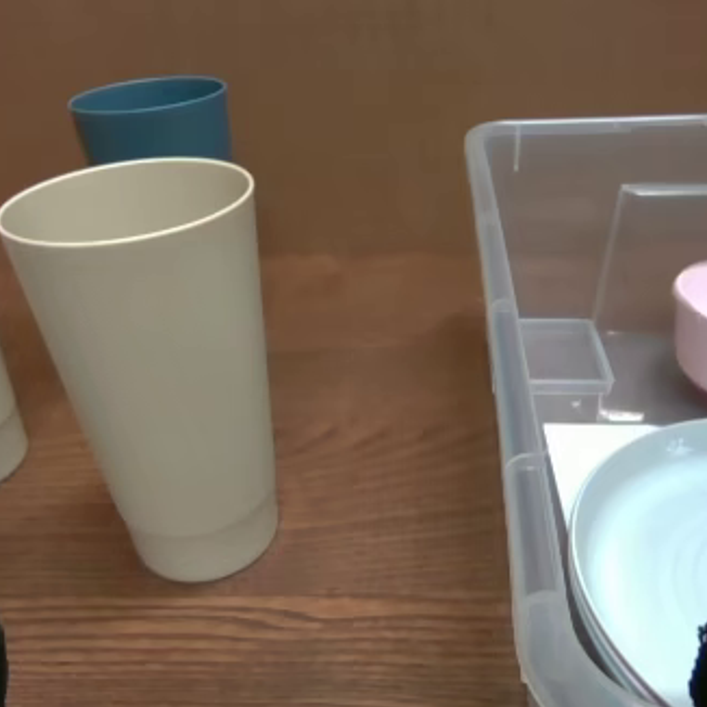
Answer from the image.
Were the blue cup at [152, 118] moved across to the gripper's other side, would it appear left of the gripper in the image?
no
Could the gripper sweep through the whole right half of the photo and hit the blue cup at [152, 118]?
no
